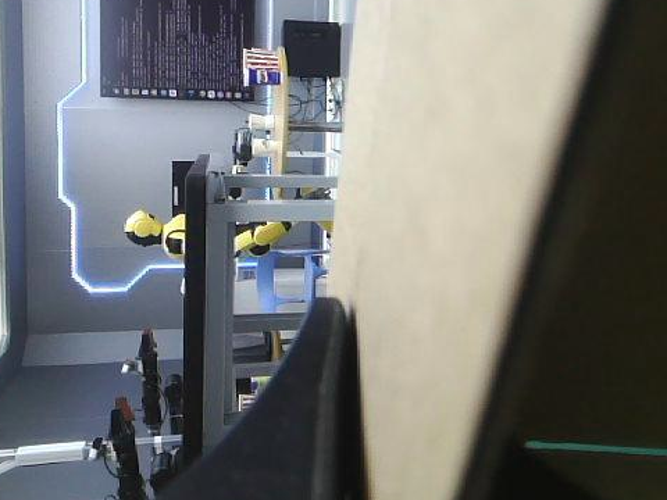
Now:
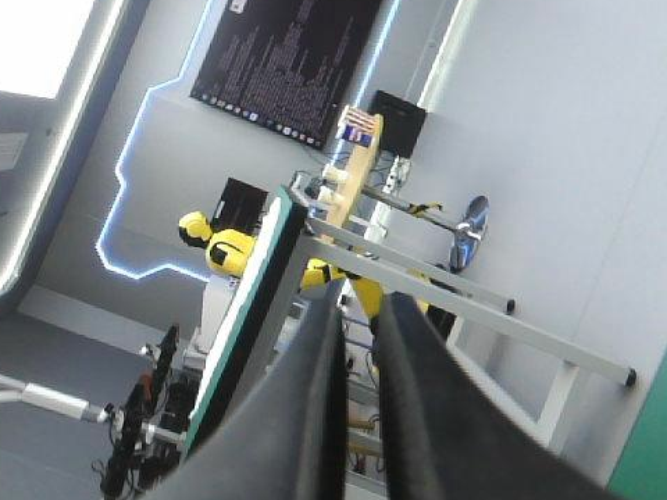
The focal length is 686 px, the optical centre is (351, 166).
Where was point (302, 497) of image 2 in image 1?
on the gripper
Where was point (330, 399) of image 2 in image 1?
on the gripper
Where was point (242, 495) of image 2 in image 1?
on the gripper
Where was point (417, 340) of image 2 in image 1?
on the gripper
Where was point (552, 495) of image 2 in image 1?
on the gripper
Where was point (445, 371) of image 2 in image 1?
on the gripper
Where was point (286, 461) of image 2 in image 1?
on the gripper
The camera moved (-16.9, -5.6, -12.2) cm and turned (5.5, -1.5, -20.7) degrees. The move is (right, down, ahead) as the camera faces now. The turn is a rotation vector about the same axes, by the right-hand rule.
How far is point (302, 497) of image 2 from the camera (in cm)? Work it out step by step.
Same point in image 1: it moves with the camera, so can't triangulate
Depth ≈ 6.4 cm
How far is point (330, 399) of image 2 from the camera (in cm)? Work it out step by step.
Same point in image 1: it moves with the camera, so can't triangulate
Depth ≈ 8.9 cm
